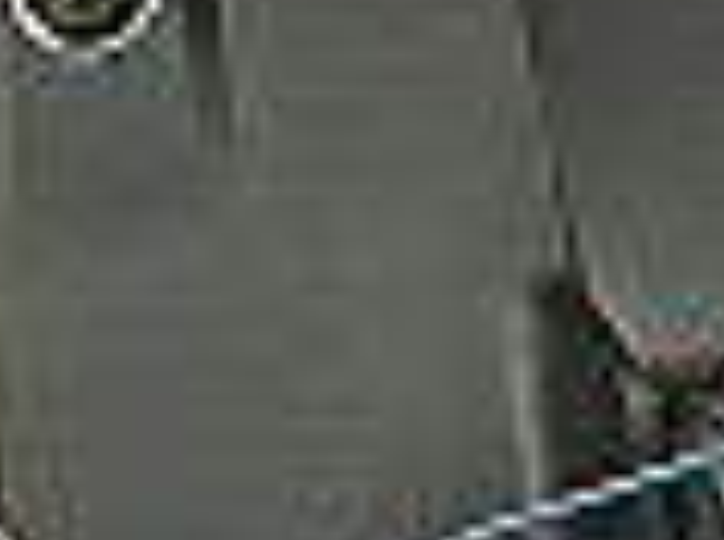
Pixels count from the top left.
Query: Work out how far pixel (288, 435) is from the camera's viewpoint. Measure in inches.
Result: 15.7
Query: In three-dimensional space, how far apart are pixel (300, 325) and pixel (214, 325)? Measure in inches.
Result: 1.2
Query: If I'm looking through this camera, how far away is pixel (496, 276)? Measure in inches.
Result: 16.5
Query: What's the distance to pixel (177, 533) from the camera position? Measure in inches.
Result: 15.3
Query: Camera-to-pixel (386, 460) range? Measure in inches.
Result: 15.7
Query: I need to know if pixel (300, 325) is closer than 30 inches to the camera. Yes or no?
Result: yes
